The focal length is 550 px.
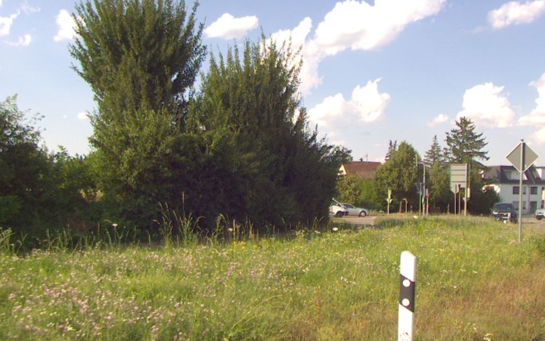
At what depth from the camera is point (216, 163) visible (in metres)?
17.7

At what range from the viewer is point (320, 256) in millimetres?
9303

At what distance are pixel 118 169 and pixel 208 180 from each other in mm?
3231

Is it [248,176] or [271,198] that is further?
[271,198]

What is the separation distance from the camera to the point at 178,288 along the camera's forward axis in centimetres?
636

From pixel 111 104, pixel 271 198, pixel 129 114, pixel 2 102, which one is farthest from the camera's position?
pixel 271 198

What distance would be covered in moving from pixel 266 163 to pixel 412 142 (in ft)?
196

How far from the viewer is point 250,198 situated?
68.0ft

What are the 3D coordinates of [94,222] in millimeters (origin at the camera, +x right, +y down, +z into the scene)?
(-5072, 1428, 15232)

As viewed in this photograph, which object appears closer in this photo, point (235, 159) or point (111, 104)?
point (235, 159)

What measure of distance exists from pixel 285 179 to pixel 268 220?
3.63 m

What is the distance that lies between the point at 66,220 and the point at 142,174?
249cm

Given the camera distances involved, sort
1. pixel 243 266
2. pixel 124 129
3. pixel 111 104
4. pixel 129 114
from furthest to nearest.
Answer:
pixel 111 104 > pixel 129 114 > pixel 124 129 > pixel 243 266

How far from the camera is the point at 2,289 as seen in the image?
5193 mm

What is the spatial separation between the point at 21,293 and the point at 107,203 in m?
10.9

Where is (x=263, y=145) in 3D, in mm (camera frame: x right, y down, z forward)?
(-367, -937, 21488)

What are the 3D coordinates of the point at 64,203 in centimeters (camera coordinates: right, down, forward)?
(-611, 92, 1569)

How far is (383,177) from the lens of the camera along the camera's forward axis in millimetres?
79580

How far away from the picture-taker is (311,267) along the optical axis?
766 centimetres

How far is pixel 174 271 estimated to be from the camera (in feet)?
24.7

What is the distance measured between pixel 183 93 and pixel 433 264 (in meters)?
13.1

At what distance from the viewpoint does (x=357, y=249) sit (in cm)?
1005

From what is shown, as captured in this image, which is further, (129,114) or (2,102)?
(129,114)
